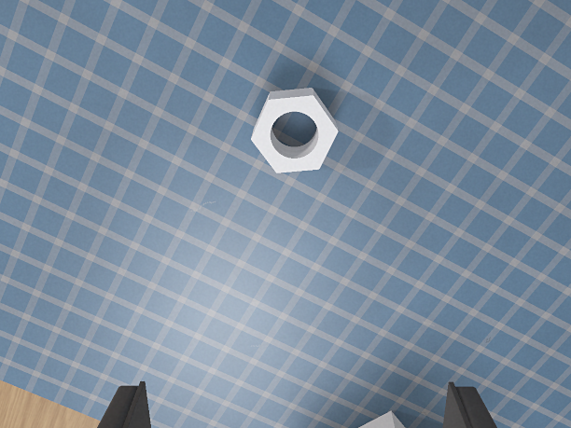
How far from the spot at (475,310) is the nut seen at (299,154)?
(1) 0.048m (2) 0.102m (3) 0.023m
2

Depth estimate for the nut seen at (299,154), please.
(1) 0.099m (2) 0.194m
2

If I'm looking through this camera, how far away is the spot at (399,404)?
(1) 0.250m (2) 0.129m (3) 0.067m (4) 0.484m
1

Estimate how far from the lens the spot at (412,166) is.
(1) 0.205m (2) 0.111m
1

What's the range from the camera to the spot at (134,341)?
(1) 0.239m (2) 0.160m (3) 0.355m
1

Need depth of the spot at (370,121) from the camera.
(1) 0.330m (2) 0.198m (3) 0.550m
2

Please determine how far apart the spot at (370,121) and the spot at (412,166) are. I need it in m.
0.024m

